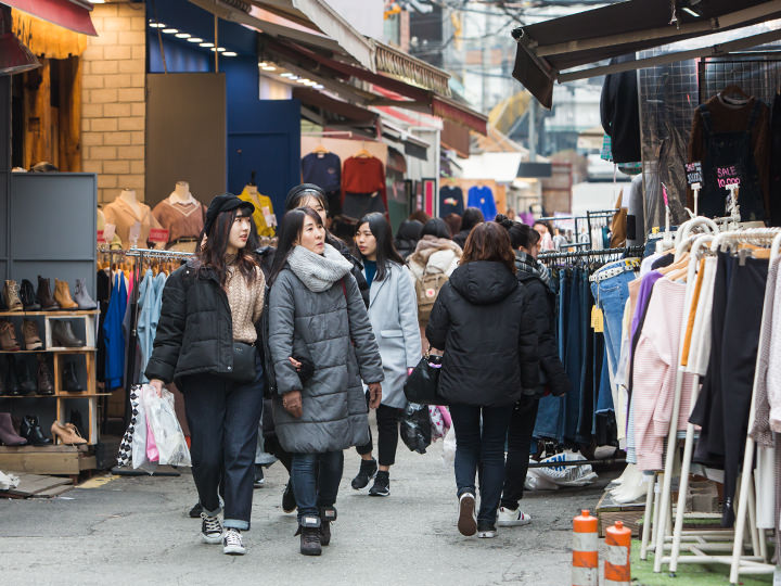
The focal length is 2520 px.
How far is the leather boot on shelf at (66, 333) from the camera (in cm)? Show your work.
Edges: (52, 340), (83, 340)
True size ≈ 23.0 cm
Size in pixels = 83 - 52 = 31 px
Distance from the camera = focal length * true size / size in pixels = 2520 * 23.0 / 31 = 1869.7 cm
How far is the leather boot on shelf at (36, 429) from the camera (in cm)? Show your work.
Edges: (24, 416), (44, 446)
True size ≈ 26.2 cm
Size in pixels = sqrt((44 - 24)^2 + (446 - 416)^2) = 36 px
Distance from the camera = focal length * true size / size in pixels = 2520 * 26.2 / 36 = 1834.0 cm
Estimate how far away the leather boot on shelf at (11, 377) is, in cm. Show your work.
Edges: (10, 353), (10, 395)
True size ≈ 30.6 cm
Size in pixels = 395 - 353 = 42 px
Distance from the camera = focal length * true size / size in pixels = 2520 * 30.6 / 42 = 1836.0 cm
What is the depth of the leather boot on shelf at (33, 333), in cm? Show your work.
Edges: (30, 319), (34, 350)
True size ≈ 23.1 cm
Size in pixels = sqrt((34 - 30)^2 + (350 - 319)^2) = 31 px
Distance from the camera = focal length * true size / size in pixels = 2520 * 23.1 / 31 = 1877.8 cm
